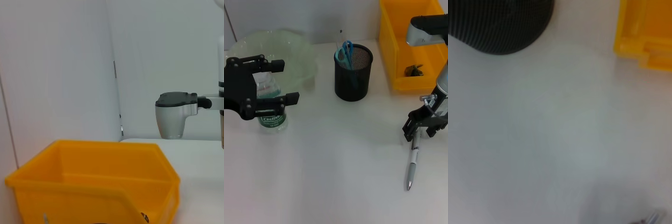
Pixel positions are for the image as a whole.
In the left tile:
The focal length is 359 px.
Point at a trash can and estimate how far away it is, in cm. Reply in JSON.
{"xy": [94, 180], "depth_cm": 61.0}
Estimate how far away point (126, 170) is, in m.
0.592
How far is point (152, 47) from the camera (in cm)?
85.3
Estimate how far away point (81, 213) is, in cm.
48.4
